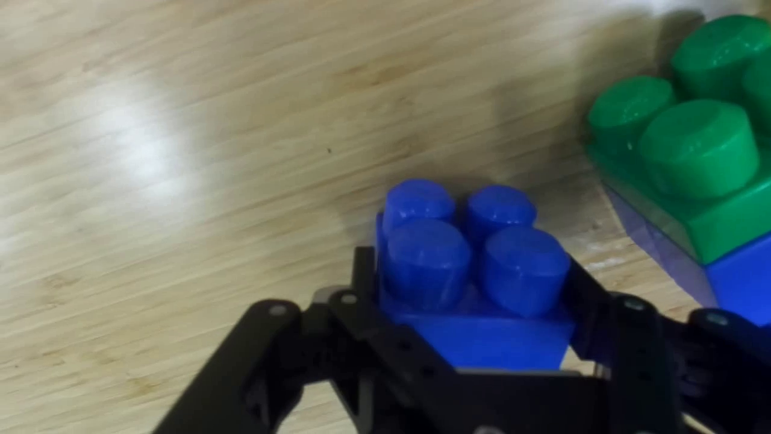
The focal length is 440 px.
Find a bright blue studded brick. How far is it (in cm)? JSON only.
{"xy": [482, 337], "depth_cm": 13.7}
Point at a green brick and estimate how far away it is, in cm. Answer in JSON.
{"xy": [692, 150], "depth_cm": 12.6}
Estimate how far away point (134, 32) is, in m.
0.147
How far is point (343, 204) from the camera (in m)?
0.187
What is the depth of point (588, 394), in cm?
9.0
